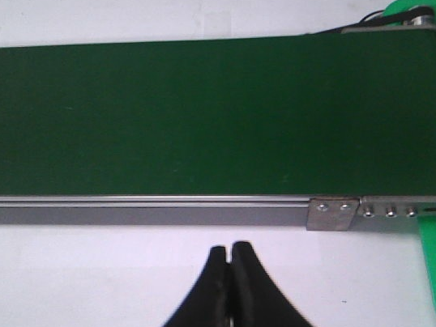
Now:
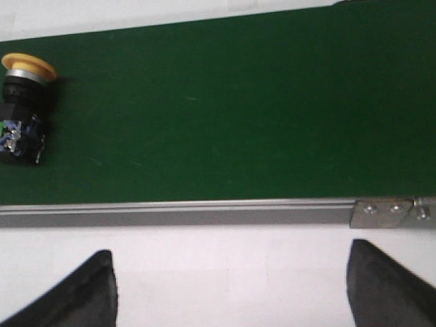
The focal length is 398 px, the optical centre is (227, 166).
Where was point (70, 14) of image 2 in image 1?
[54, 29]
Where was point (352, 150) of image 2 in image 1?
[308, 154]
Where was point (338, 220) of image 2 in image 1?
[296, 222]
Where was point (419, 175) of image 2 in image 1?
[364, 176]
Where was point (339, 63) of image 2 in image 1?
[299, 80]
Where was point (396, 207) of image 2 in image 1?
[345, 205]
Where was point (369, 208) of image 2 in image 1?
[322, 206]
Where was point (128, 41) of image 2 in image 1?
[111, 52]
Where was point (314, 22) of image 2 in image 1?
[278, 45]
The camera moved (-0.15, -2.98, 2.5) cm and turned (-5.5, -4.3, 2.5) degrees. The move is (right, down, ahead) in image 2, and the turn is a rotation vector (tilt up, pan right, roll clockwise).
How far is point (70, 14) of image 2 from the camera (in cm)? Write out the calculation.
In image 1: (54, 29)
Lens distortion: small
Without the rotation = (54, 29) rotated by (5.5, 4.3, -2.5) degrees = (76, -3)
Shift in y = -3 - 14 = -17 px
Pixels from centre = -3 - 166 = -169 px
Depth = (focal length × move down - pixels from centre × move ahead) / shift = (398 × (-2.98) - (-169) × 2.5) / (-17) = (-1186.04 - (-422.5)) / (-17) = -763.54 / (-17) = 44.9 cm
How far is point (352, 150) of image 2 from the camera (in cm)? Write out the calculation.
In image 1: (308, 154)
Lens distortion: small
Without the rotation = (308, 154) rotated by (5.5, 4.3, -2.5) degrees = (339, 111)
Shift in y = 111 - 150 = -39 px
Pixels from centre = 111 - 166 = -55 px
Depth = (focal length × move down - pixels from centre × move ahead) / shift = (398 × (-2.98) - (-55) × 2.5) / (-39) = (-1186.04 - (-137.5)) / (-39) = -1048.54 / (-39) = 26.9 cm
